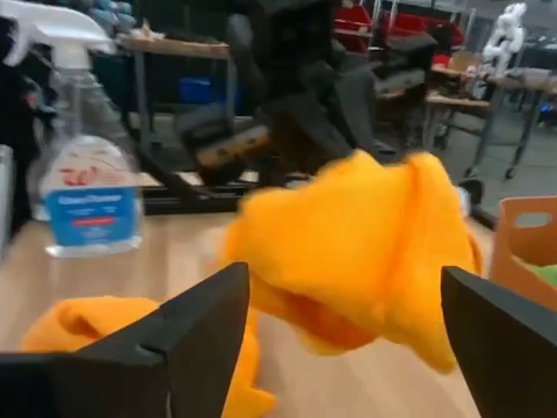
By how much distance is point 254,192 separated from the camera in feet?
2.116

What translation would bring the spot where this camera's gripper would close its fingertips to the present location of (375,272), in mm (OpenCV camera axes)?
(15, 4, 26)

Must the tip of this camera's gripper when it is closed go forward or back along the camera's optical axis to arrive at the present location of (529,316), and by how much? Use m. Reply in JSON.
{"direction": "back", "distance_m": 0.039}

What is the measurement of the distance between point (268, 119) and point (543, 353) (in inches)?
7.80

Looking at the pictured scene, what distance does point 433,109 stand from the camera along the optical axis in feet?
11.918

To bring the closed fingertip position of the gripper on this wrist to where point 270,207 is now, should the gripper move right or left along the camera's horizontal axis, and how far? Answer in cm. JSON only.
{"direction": "left", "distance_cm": 2.3}

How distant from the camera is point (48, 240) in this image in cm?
46.4

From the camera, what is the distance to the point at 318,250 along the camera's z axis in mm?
138

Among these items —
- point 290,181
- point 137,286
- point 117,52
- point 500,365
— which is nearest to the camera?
point 500,365

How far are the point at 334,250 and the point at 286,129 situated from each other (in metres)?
0.118

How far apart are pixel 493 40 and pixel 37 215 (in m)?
3.669

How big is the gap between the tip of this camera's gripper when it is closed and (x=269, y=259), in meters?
0.042

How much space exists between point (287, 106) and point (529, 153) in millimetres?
4850

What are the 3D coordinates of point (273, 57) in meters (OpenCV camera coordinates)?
(-0.003, -0.095, 0.237)

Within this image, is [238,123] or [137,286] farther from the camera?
[137,286]

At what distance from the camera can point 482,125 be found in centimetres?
358.3

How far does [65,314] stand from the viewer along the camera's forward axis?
25.6 cm

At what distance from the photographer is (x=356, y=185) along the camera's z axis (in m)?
0.144

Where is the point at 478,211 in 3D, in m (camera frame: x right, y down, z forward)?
(0.370, 0.005, 0.662)

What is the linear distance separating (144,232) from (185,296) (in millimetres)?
482

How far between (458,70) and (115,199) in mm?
4012

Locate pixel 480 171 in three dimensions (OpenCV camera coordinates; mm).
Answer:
(1962, -366, 3469)

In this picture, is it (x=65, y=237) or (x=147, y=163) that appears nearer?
(x=65, y=237)

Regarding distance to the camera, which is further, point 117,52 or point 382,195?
point 117,52

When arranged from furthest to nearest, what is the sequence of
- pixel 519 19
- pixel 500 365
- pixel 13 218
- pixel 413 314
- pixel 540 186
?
pixel 540 186, pixel 519 19, pixel 13 218, pixel 413 314, pixel 500 365

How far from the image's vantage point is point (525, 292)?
381mm

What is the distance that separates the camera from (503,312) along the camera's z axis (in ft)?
0.235
